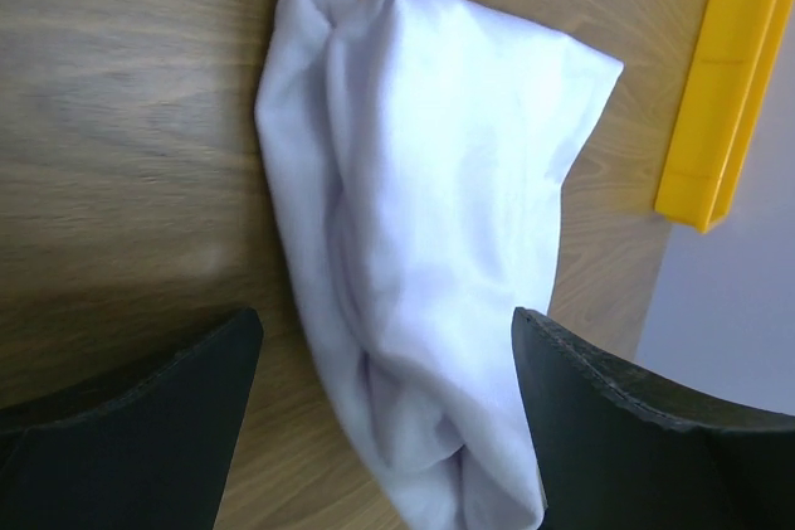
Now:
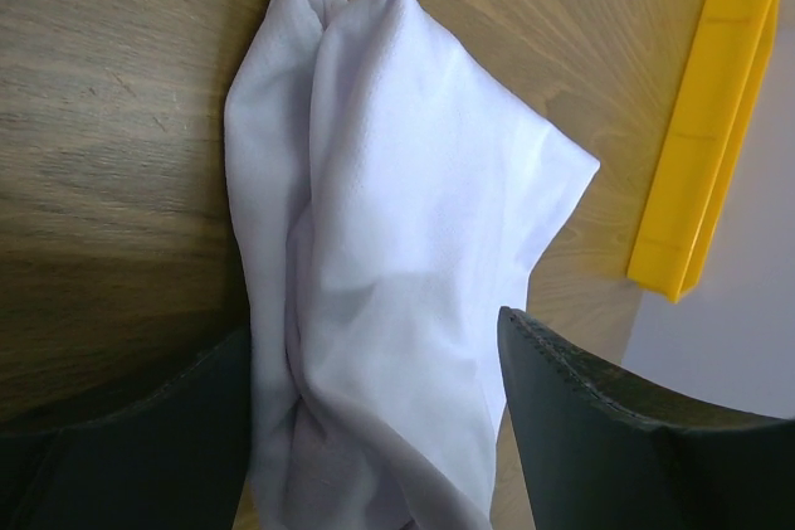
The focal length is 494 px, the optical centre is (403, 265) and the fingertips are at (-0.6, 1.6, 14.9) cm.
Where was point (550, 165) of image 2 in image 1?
[571, 80]
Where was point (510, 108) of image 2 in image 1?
[522, 37]
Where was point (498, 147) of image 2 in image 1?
[515, 83]
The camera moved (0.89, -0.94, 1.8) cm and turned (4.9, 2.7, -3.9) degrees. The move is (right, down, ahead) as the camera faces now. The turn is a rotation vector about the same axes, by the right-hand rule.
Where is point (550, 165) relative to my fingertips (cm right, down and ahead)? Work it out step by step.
Same point in image 1: (571, 80)
Lens distortion: too large to triangulate
Depth by eye ≈ 23.9 cm
Right of the camera = (x - centre x) * depth / focal length = (550 - 403) * 23.9 / 494 = 7.1 cm
Down from the camera = (y - centre y) * depth / focal length = (165 - 265) * 23.9 / 494 = -4.8 cm
Offset = (right, down, depth) - fingertips = (7.1, -4.8, 23.9) - (-0.6, 1.6, 14.9) = (7.7, -6.4, 9.0) cm
Between the fingers? no
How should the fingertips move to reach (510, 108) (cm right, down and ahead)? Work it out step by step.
Same point in image 1: (522, 37)
Lens distortion: too large to triangulate
Depth by eye ≈ 19.3 cm
Right of the camera = (x - centre x) * depth / focal length = (510 - 403) * 19.3 / 494 = 4.2 cm
Down from the camera = (y - centre y) * depth / focal length = (108 - 265) * 19.3 / 494 = -6.1 cm
Offset = (right, down, depth) - fingertips = (4.2, -6.1, 19.3) - (-0.6, 1.6, 14.9) = (4.8, -7.7, 4.4) cm
Between the fingers? no
